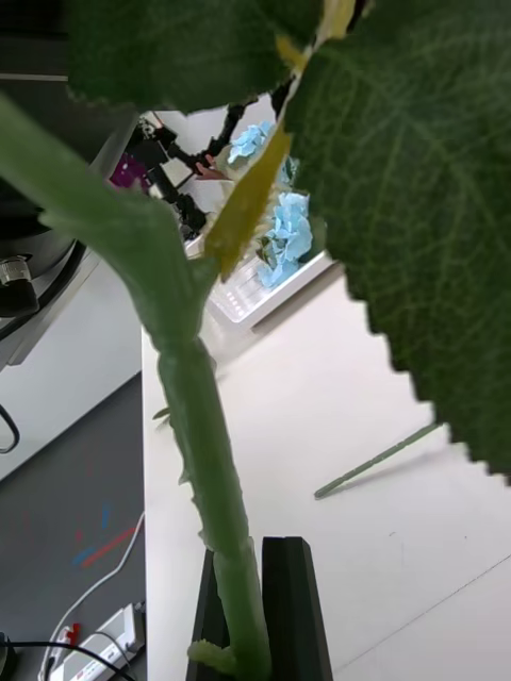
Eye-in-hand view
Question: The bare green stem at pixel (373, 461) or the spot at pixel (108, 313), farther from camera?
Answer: The spot at pixel (108, 313).

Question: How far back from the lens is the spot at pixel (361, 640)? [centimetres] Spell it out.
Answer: Twenty-eight centimetres.

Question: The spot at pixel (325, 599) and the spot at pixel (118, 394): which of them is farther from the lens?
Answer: The spot at pixel (118, 394).

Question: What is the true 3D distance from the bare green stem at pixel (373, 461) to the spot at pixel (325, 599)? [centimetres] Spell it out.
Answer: Twelve centimetres.

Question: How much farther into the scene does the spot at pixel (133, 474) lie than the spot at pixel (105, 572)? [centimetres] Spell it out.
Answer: Thirty-eight centimetres.

